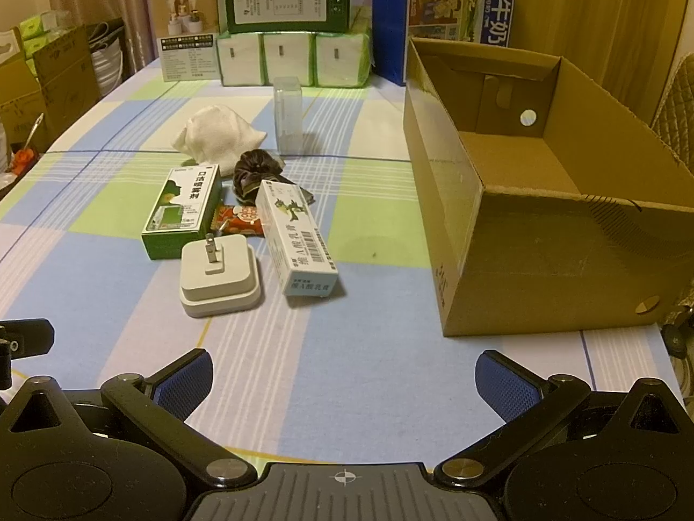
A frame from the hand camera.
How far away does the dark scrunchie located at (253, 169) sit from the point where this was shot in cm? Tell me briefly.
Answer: About 40.5 cm.
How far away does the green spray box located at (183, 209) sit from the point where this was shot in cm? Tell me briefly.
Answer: About 35.3 cm.
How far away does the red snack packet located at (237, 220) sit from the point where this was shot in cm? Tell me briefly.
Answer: About 36.2 cm.
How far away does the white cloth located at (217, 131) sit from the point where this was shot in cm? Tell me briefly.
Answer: About 42.4 cm.
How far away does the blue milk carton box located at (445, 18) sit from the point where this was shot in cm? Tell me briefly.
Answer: About 58.7 cm.
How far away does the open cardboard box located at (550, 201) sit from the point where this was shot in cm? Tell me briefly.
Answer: About 20.2 cm.
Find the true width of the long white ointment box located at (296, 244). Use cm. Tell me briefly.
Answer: Roughly 4.4 cm.
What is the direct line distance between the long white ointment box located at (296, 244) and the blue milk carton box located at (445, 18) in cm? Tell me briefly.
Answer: Looks like 52.6 cm.
